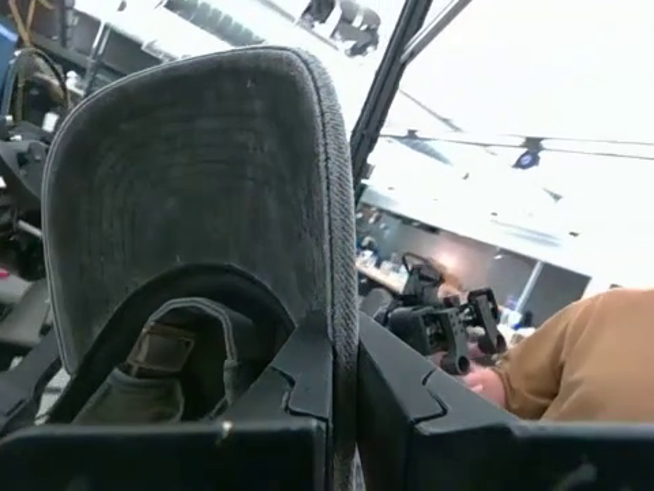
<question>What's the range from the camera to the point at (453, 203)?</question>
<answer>about 5.111 meters</answer>
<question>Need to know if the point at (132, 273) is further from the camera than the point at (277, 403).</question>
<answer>yes</answer>
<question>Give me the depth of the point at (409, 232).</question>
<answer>about 5.374 meters</answer>
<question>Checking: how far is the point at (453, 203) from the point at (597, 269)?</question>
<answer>about 1.536 meters</answer>
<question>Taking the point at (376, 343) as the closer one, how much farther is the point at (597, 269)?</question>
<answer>about 4.348 meters</answer>
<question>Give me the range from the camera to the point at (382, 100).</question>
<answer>about 0.693 meters</answer>
